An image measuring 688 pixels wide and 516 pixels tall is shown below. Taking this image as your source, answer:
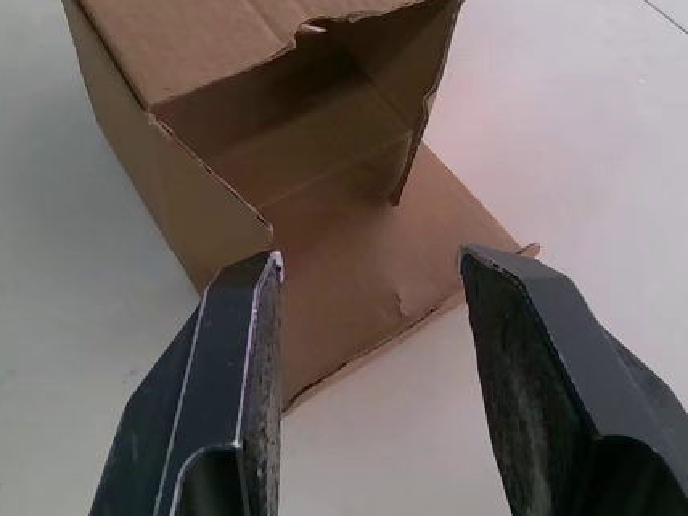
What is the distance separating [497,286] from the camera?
8.4 cm

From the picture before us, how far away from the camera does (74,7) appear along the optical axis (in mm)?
172

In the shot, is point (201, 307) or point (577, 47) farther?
point (577, 47)

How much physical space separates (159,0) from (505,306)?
0.446ft

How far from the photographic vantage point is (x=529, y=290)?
7.4 centimetres

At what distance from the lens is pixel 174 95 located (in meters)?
0.152

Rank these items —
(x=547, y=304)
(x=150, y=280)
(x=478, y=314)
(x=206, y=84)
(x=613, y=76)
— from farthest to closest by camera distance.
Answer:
(x=613, y=76)
(x=150, y=280)
(x=206, y=84)
(x=478, y=314)
(x=547, y=304)

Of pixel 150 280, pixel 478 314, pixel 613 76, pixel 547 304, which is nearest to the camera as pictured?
pixel 547 304

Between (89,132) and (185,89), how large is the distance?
3.52 inches

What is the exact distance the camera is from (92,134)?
224mm

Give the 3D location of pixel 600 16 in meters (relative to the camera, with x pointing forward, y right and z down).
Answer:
(0.285, 0.116, -0.110)

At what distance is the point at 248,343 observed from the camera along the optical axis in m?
0.069

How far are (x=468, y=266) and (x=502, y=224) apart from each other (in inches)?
4.75

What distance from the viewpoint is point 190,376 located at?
0.066 m

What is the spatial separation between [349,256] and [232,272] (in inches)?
4.93

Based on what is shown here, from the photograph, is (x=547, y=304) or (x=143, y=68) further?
(x=143, y=68)

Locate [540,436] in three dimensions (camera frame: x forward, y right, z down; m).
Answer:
(0.071, 0.022, 0.020)

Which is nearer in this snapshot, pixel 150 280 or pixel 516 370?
pixel 516 370

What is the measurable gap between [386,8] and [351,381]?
10.6cm

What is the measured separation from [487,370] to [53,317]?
0.145m

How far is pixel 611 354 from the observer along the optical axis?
0.067 m

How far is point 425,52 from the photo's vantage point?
19.9 cm

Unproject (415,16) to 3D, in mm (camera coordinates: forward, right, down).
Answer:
(196, 22, -76)
